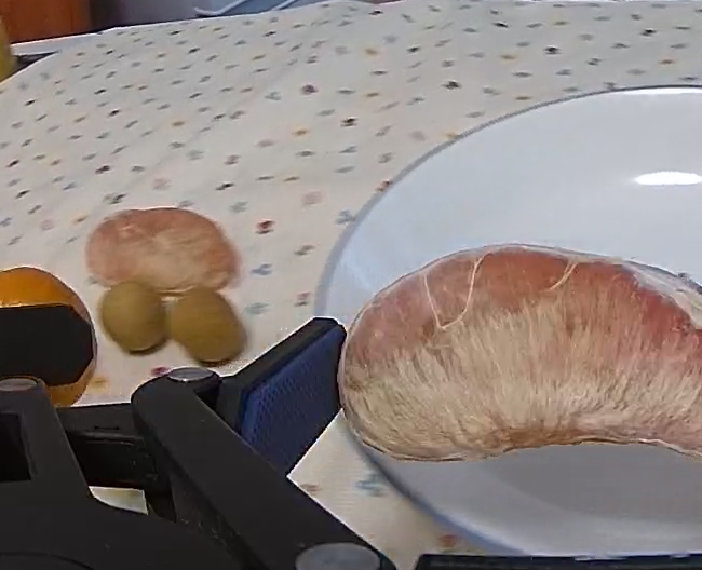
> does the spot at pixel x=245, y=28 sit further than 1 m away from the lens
no
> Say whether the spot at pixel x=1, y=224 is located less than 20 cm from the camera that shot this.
no
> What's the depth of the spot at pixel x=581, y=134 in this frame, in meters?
0.289 m
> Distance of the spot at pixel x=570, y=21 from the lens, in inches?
17.3 in
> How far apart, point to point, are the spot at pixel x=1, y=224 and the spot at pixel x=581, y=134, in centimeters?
30.4 cm
